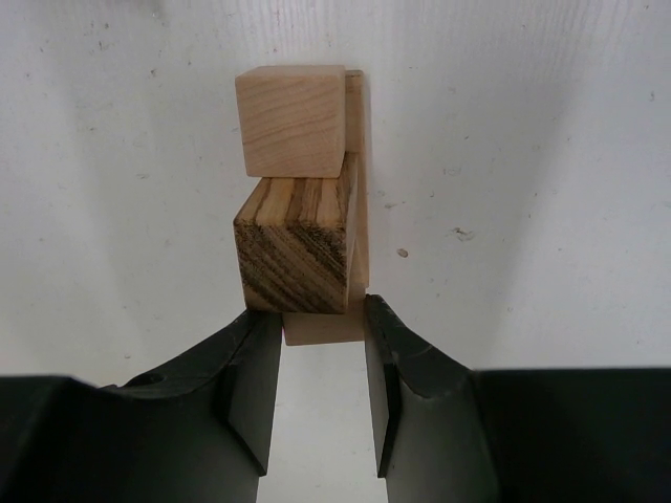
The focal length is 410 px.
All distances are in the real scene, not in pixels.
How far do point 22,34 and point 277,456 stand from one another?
26.7cm

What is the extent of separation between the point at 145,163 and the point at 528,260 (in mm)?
176

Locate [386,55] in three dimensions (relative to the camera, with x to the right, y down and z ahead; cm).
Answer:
(1.7, -7.3, 14.8)

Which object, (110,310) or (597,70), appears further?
(110,310)

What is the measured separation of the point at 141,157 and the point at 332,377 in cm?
15.2

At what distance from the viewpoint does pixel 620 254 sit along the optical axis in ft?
0.60

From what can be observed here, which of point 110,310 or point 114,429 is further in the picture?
point 110,310

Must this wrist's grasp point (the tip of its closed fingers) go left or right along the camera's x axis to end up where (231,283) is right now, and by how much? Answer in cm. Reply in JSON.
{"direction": "left", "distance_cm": 4.8}

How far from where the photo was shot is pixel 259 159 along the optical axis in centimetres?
12.5

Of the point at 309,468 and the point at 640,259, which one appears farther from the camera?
the point at 309,468

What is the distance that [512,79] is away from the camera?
14.9cm

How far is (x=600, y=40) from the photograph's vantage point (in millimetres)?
141

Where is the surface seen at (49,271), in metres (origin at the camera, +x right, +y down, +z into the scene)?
(-0.150, 0.008, 0.211)

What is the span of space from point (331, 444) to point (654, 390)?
0.872ft

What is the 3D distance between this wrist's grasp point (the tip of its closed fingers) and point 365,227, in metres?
0.04

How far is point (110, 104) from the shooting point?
0.16 meters

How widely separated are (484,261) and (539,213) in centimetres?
3.1

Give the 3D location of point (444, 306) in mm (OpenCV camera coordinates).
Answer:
(53, 25, 205)

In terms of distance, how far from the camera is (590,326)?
205mm

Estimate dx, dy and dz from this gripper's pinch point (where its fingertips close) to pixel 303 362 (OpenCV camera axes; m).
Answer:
(-0.014, 0.043, 0.083)

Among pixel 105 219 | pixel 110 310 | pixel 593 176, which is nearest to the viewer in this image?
pixel 593 176

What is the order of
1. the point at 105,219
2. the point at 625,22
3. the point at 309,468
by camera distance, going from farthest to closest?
the point at 309,468, the point at 105,219, the point at 625,22

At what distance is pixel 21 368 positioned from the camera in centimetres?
25.2

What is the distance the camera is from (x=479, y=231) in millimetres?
182

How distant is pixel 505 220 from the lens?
0.18 meters

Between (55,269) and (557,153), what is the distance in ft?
0.80

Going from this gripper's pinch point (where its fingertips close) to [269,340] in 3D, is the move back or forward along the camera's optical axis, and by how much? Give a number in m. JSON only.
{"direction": "back", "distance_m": 0.027}
